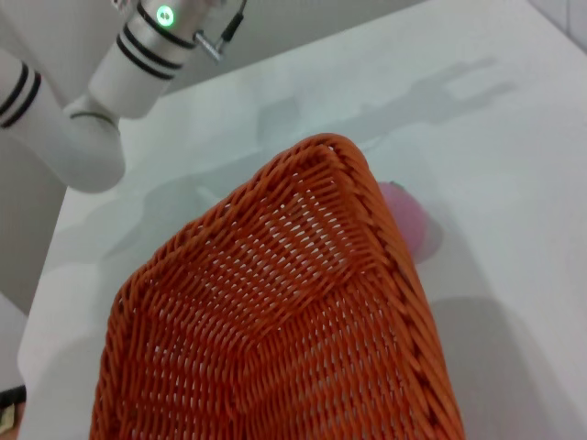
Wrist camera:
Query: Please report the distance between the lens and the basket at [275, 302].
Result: 18.8 inches
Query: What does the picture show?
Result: An orange-red woven basket sits on a white surface with a pink rounded object partly hidden behind it and part of a white robot arm at the upper left.
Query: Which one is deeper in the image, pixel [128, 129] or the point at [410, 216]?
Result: pixel [128, 129]
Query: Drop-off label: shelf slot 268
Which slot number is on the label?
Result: The label gives slot 268.
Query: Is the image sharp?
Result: No, the image is somewhat soft and blurry.
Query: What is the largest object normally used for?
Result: Holding and carrying things
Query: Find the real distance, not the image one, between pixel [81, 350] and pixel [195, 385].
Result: 6.6 inches
